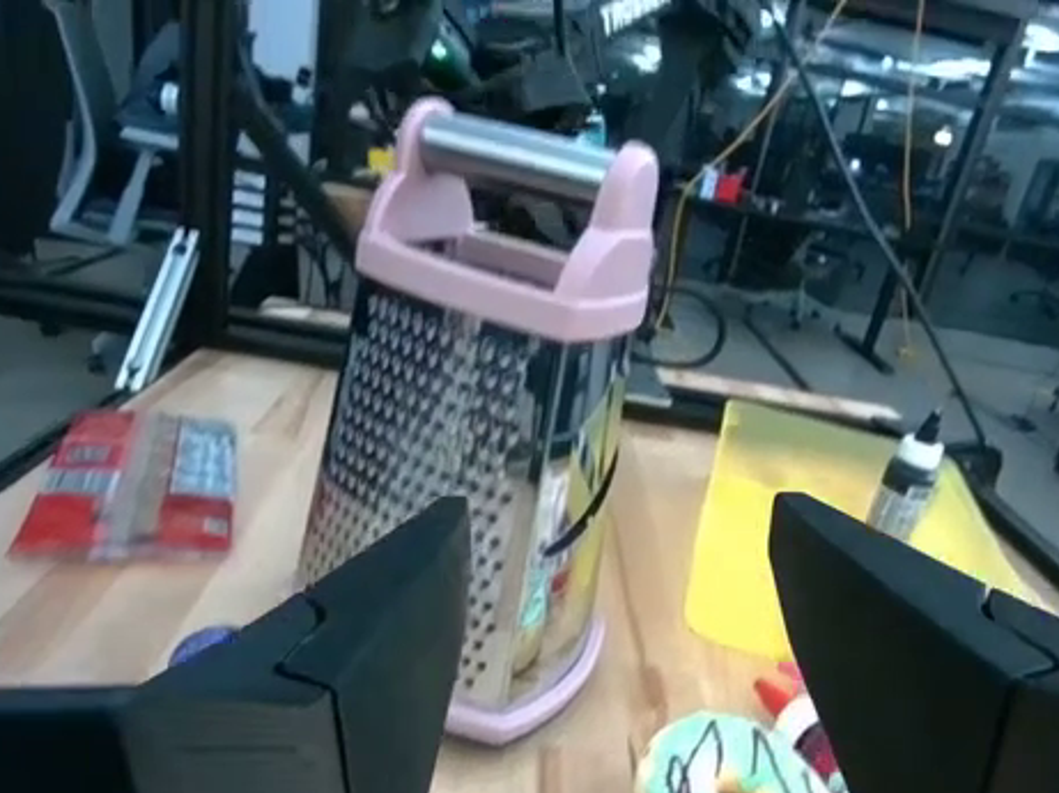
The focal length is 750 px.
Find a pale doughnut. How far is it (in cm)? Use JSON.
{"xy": [722, 778], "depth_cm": 31.0}
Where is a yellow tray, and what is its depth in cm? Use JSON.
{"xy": [784, 451], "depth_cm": 62.7}
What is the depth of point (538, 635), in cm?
32.5
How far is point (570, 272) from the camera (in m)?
0.277
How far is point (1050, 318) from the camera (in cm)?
486.8
